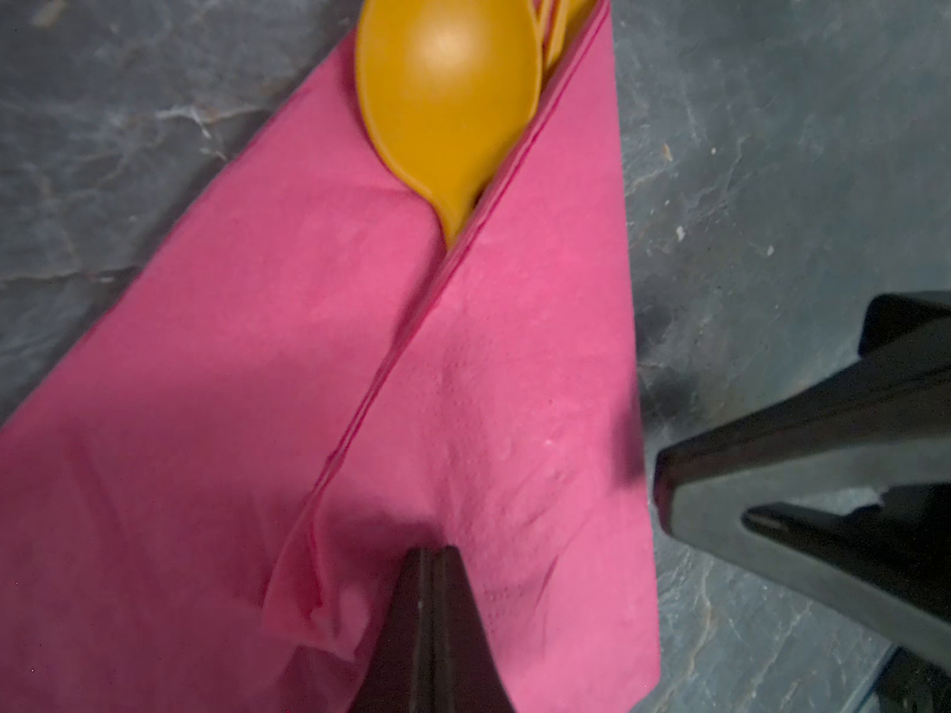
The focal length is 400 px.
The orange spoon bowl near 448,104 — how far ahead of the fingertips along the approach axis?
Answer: Approximately 35 mm.
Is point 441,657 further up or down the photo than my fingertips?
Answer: Down.
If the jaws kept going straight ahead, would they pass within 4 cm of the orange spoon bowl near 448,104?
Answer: No.
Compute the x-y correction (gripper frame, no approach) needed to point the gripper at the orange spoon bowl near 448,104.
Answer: 5 mm to the right, then 92 mm up.
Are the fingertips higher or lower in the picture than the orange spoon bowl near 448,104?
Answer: Lower.
